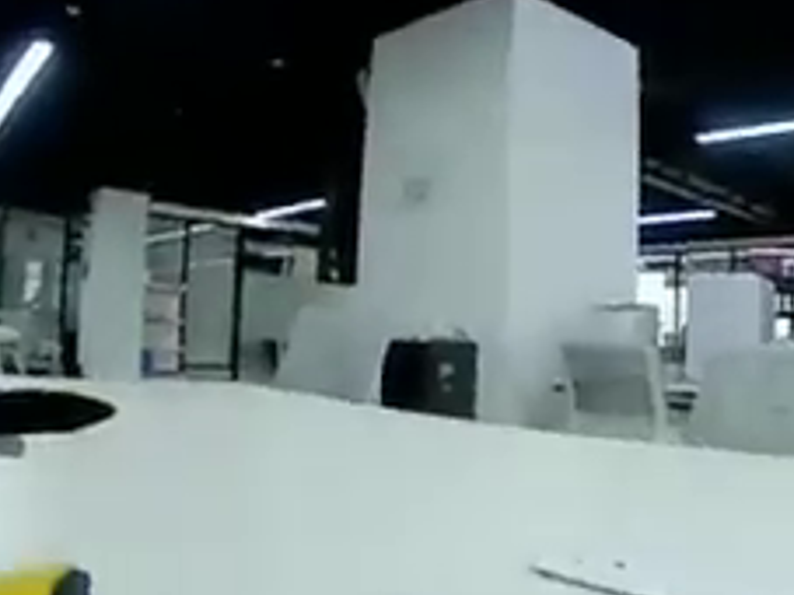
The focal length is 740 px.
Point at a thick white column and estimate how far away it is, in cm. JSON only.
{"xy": [505, 103], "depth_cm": 324.9}
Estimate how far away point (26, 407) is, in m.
0.345
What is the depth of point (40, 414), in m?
0.345
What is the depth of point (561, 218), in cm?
338.5
